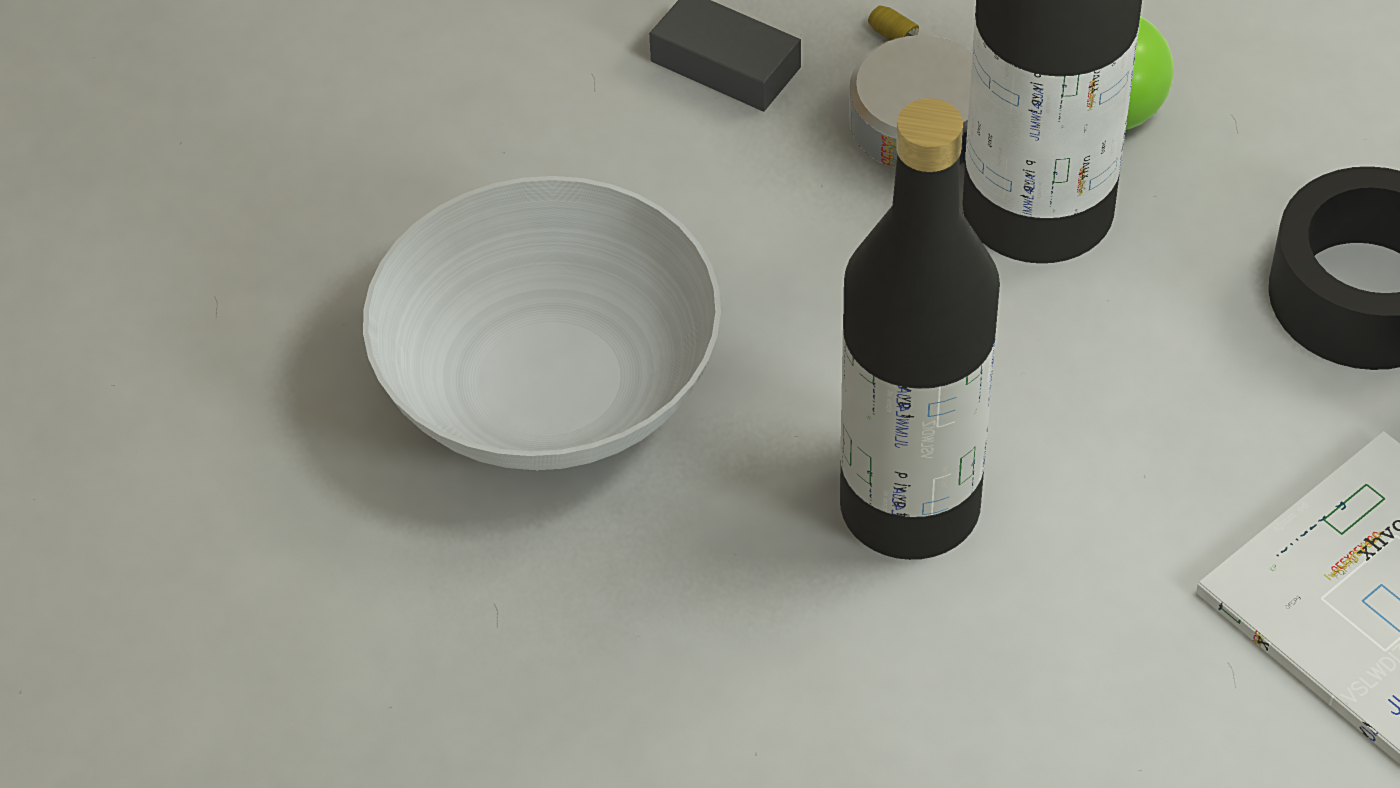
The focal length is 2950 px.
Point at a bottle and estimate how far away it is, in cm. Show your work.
Location: (918, 354)
Edges: (843, 325), (995, 332)
Apparent span = sqrt((995 - 843)**2 + (332 - 325)**2) = 152 px
Real span ~ 7.4 cm
Distance = focal length * real span / apparent span = 2950 * 7.4 / 152 = 143.6 cm
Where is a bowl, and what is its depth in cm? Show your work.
Location: (542, 321)
Edges: (363, 323), (718, 323)
Apparent span = 718 - 363 = 355 px
Real span ~ 19.2 cm
Distance = focal length * real span / apparent span = 2950 * 19.2 / 355 = 159.5 cm
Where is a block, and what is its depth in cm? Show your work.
Location: (726, 51)
Edges: (660, 21), (790, 79)
Apparent span = sqrt((790 - 660)**2 + (79 - 21)**2) = 142 px
Real span ~ 8.6 cm
Distance = focal length * real span / apparent span = 2950 * 8.6 / 142 = 178.7 cm
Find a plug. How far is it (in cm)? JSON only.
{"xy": [892, 23], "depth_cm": 178.2}
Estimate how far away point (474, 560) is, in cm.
157.2
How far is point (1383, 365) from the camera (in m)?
1.629
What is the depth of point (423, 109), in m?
1.770
